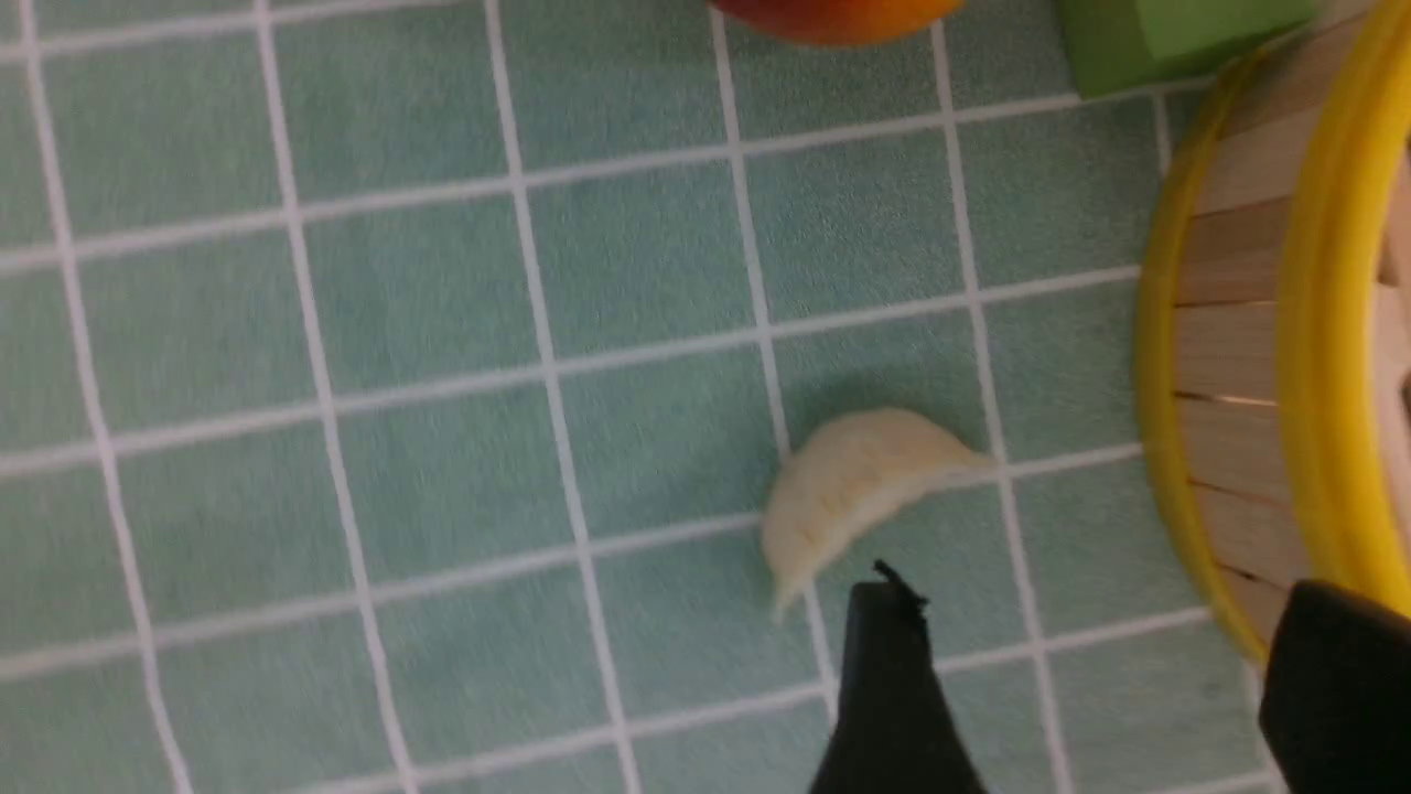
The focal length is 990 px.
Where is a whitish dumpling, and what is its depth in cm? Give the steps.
Position in the image: (853, 485)
Edges: (761, 546), (941, 427)
Apparent size = √((941 − 761)² + (546 − 427)²) = 216 px
Physical size ≈ 4.9 cm
Distance = focal length × physical size / apparent size = 990 × 4.9 / 216 = 22.5 cm
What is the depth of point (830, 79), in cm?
22.6
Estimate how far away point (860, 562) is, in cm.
22.8
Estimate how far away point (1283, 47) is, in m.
0.21
